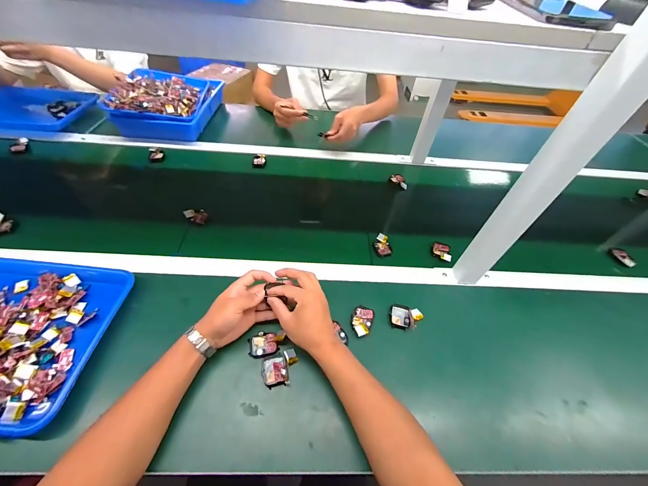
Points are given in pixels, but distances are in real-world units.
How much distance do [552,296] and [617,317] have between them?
103 mm

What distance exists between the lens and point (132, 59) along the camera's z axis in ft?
3.080

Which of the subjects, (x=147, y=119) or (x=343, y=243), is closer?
(x=343, y=243)

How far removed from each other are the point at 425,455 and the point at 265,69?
113.8 centimetres

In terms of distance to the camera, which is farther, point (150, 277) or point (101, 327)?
point (150, 277)

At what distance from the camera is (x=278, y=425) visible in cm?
39.1

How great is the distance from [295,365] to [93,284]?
396 mm

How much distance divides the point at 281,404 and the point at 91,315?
34.6 centimetres

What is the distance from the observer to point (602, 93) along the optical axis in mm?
301

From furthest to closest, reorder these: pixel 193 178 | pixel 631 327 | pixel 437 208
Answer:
pixel 193 178, pixel 437 208, pixel 631 327

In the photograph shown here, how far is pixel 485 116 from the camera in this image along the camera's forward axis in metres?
2.234

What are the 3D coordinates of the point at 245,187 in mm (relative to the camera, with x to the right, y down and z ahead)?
(-357, -254, 1253)

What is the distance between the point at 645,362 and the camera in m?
0.453

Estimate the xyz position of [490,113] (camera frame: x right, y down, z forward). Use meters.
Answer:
(1.333, -1.043, 2.201)

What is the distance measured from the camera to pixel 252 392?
0.411 m

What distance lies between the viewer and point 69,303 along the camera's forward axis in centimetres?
46.0

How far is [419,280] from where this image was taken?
0.561 meters

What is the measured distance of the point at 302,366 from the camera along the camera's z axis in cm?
43.7

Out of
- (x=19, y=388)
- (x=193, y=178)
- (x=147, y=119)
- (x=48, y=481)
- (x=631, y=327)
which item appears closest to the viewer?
(x=48, y=481)

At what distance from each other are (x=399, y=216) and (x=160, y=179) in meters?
0.907

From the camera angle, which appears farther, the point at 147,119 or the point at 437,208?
the point at 437,208

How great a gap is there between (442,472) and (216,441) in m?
0.284

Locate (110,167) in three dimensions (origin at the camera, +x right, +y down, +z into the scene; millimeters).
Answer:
(-806, -284, 1036)
